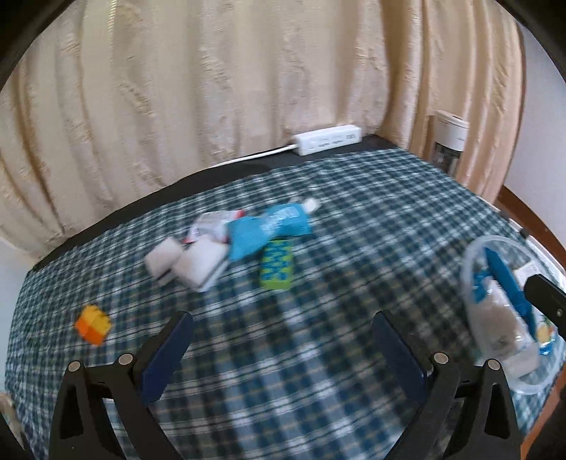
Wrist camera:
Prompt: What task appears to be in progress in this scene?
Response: Sorting small items into a container

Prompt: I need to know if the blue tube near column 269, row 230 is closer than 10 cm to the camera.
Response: nope

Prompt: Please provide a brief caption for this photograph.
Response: Small items on a checked tablecloth

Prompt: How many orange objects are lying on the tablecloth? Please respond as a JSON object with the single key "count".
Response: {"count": 1}

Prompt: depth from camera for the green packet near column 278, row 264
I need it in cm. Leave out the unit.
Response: 24

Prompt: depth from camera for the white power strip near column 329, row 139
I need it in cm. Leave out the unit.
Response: 46

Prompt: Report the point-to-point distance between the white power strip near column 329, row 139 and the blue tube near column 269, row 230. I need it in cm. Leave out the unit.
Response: 34

